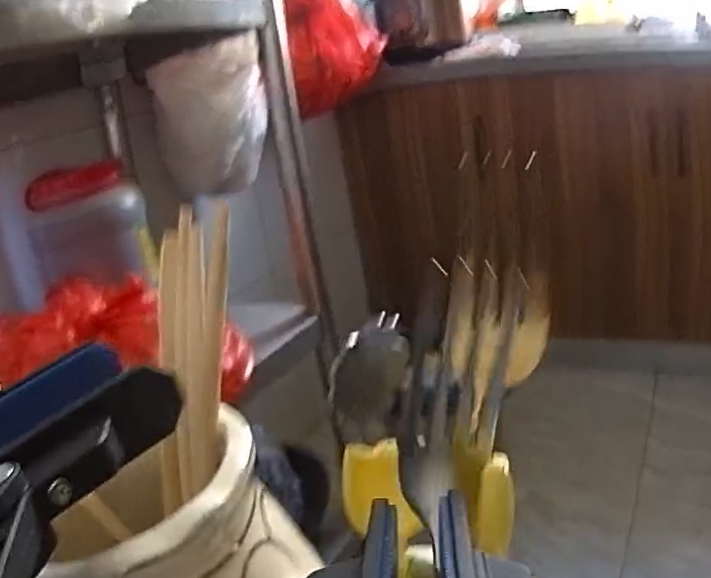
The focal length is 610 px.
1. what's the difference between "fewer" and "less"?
"fewer" usually goes with things you can count, while "less" goes with things you can't.
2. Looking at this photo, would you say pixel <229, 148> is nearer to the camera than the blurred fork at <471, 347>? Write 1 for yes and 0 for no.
0
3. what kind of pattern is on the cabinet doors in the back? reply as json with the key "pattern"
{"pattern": "wood grain"}
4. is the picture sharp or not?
not sharp, quite a bit of motion blur
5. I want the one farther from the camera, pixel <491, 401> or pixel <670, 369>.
Pixel <670, 369>.
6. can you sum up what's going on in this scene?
it looks like a kitchen seen from a gripper camera, with blurry metal utensils right in front of the jaws. a pale container with wooden sticks stands on the left, near a metal shelf holding plastic bags. in the back there's a counter above some cabinets and a tiled floor.
